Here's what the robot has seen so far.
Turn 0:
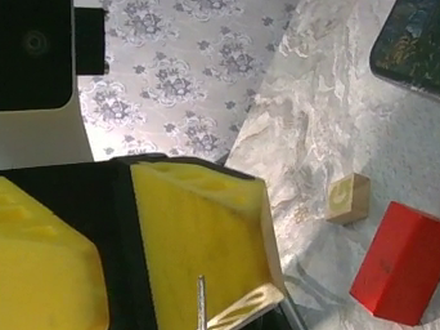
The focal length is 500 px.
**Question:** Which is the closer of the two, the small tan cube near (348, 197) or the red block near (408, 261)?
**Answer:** the red block

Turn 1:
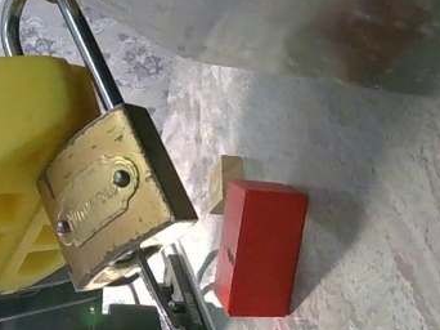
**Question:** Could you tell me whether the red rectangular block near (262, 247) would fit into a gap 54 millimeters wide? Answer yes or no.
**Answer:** yes

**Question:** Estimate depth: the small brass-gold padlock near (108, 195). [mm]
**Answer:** 92 millimeters

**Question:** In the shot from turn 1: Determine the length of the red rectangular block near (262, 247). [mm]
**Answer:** 61 millimeters

